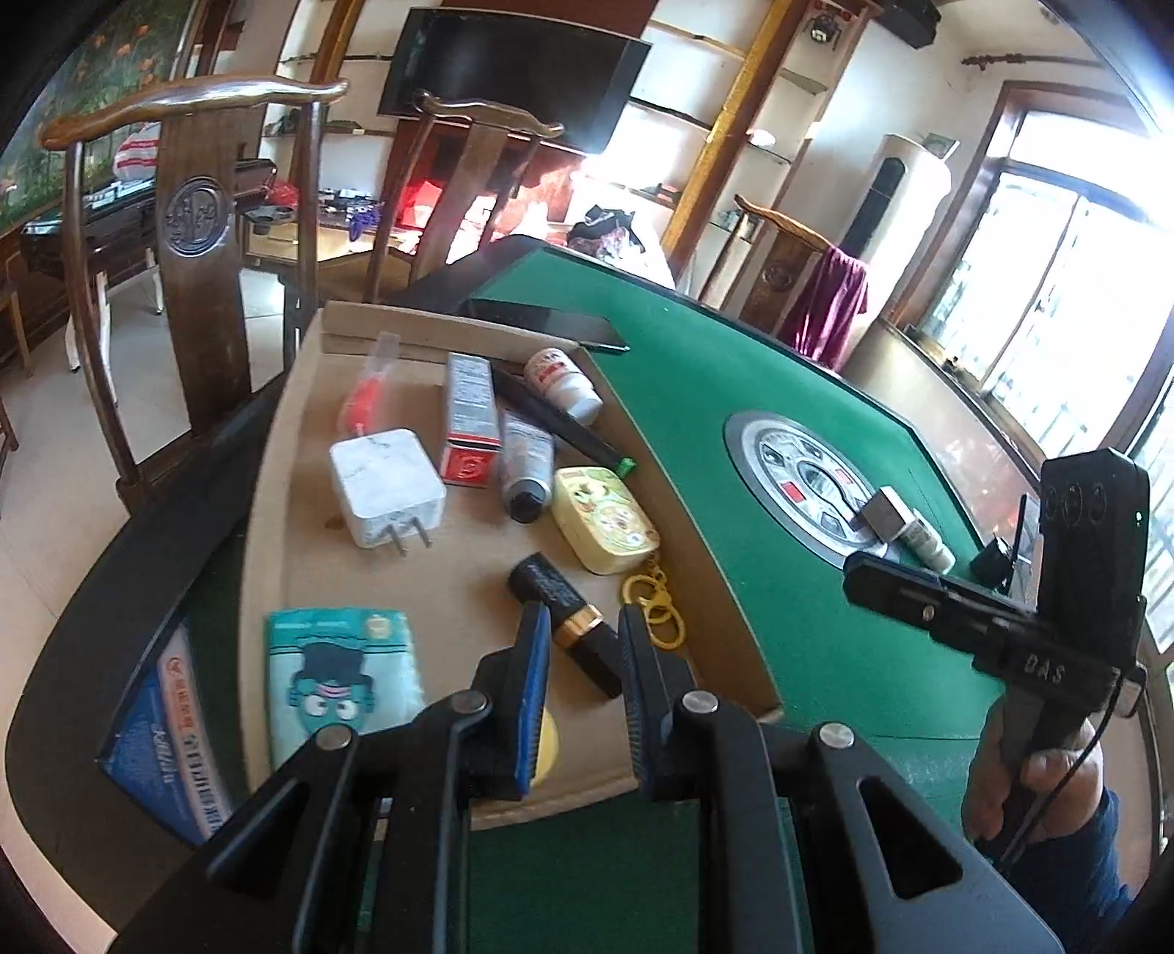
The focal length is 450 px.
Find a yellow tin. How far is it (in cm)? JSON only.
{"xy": [606, 520], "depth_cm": 23.7}
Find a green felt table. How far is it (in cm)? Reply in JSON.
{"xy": [773, 402], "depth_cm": 52.3}
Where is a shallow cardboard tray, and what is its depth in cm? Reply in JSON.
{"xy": [294, 454], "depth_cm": 20.4}
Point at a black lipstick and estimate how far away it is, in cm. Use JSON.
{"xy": [566, 602], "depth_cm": 19.2}
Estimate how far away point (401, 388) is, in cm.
27.8
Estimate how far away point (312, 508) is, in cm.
19.3
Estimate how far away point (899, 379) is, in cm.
162.5
